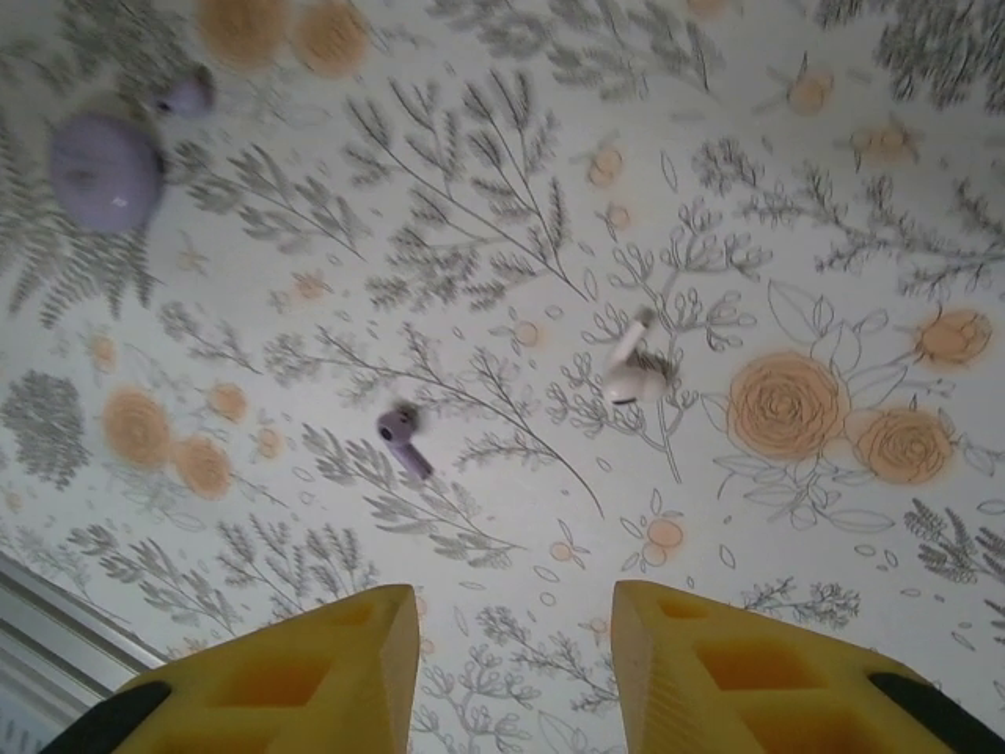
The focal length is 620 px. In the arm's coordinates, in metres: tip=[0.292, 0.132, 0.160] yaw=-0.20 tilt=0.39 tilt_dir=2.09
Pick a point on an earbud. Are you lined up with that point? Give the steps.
Earbud: pixel (630, 384)
Spot straight below the gripper: (610, 414)
Offset right in the picture ≈ 0.008 m
Offset up in the picture ≈ 0.014 m
Picture right, in the arm's axes = (cos(yaw), sin(yaw)) = (cos(-0.20), sin(-0.20)) = (0.980, -0.199)
Picture up, in the arm's axes = (-sin(yaw), cos(yaw)) = (0.199, 0.980)
Move = offset right × picture right + offset up × picture up = 0.008 × (0.980, -0.199) + 0.014 × (0.199, 0.980) = (0.011, 0.012) m
Target = tip + move = (0.292, 0.132) + (0.011, 0.012) = (0.303, 0.144) m
Length of the move = √(0.011² + 0.012²) = 0.016 m
Lined up (within 0.02 m)? 0.016 < 0.02, so yes
